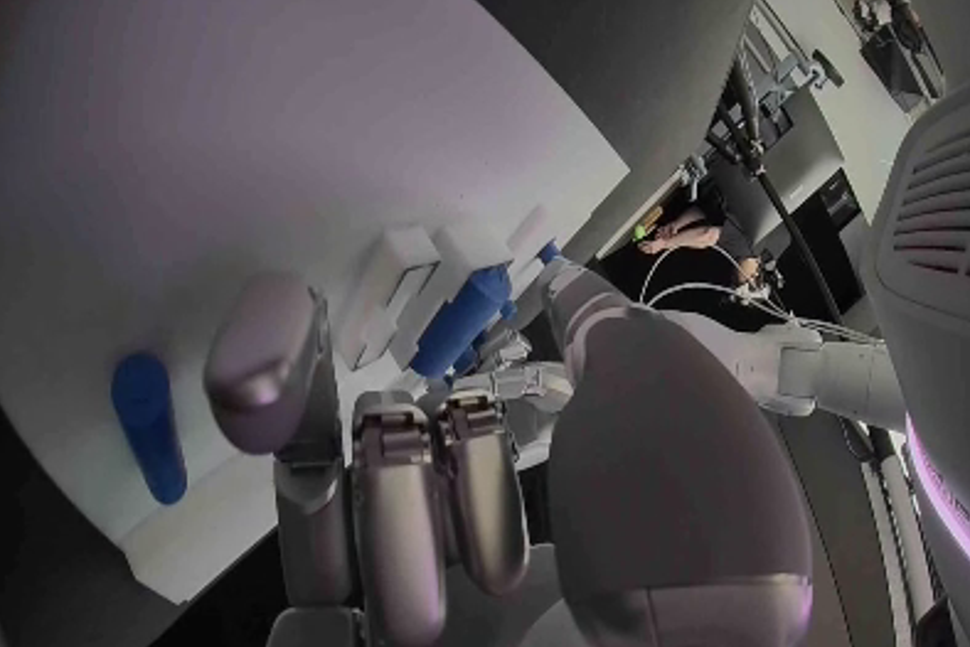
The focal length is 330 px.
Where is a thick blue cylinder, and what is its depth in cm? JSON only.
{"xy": [486, 291], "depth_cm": 14.2}
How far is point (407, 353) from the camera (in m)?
0.155
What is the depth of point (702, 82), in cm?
24.8
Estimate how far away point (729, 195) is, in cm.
121.6
